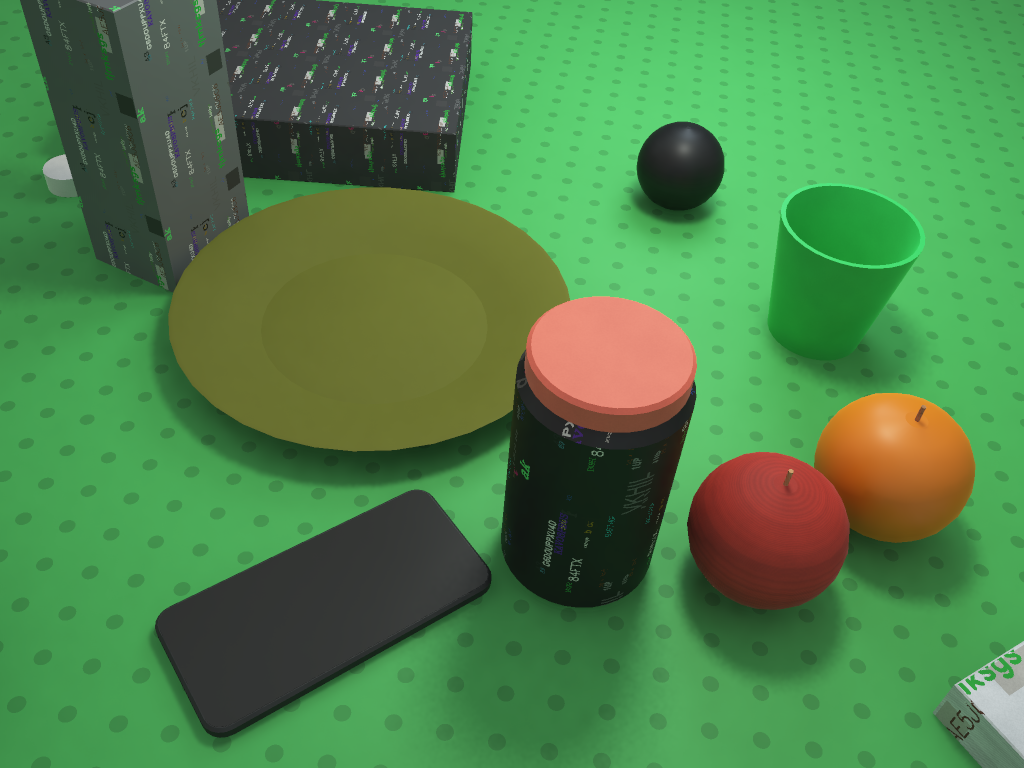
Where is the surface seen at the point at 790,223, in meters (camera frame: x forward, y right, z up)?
(0.653, 0.184, 0.106)

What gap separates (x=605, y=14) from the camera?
39.88 inches

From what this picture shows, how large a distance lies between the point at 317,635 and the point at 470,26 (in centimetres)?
57.7

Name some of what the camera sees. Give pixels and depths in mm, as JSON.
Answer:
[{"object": "box", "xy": [348, 91], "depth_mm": 769}, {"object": "plate", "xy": [363, 318], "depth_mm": 658}]

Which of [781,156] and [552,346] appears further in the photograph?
[781,156]

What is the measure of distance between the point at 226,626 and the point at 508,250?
0.331 metres

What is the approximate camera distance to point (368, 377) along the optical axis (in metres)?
0.619

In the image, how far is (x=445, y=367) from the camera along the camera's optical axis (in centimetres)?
63.0

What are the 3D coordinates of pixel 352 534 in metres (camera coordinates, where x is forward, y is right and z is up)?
(0.530, -0.085, -0.081)

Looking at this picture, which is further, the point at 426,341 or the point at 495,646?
the point at 426,341

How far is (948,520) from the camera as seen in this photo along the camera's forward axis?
52.4 centimetres

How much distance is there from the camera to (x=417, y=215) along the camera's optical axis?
72.3cm

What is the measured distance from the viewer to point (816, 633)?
1.689 feet

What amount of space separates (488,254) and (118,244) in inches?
9.85

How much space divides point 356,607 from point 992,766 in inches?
12.28

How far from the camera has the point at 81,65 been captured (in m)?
0.568

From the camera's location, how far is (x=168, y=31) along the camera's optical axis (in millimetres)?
569

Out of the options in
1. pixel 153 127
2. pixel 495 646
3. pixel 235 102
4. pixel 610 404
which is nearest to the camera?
pixel 610 404
